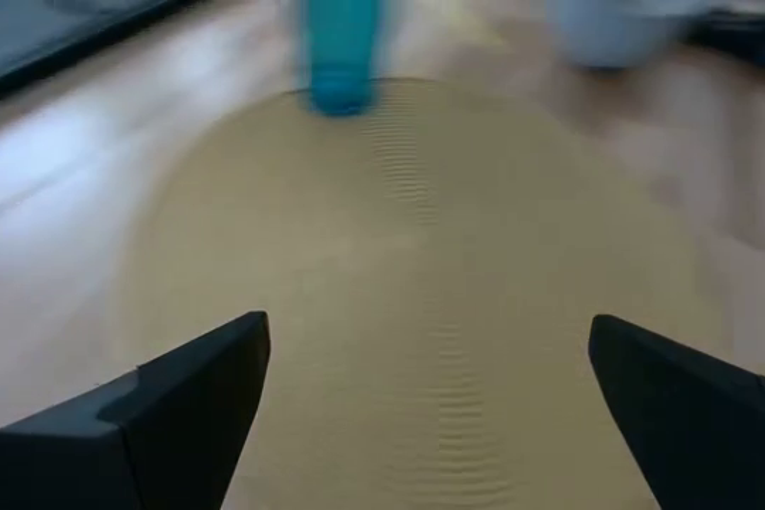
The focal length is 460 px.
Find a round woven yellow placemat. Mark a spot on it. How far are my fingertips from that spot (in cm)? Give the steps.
Where the fingertips would meet: at (439, 341), depth ~ 11.0 cm
Round woven yellow placemat: at (427, 227), depth ~ 31.0 cm
Forward = object depth - fingertip depth = 31.0 - 11.0 = 20.0 cm
Right of the fingertips ~ 1.0 cm
Down from the fingertips ~ -4.2 cm
Distance = sqrt(forward**2 + right**2 + down**2) = sqrt(20.0**2 + 1.0**2 + (-4.2)**2) = 20.5 cm
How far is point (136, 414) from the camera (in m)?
0.061
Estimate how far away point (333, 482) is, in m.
0.212
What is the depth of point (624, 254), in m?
0.316
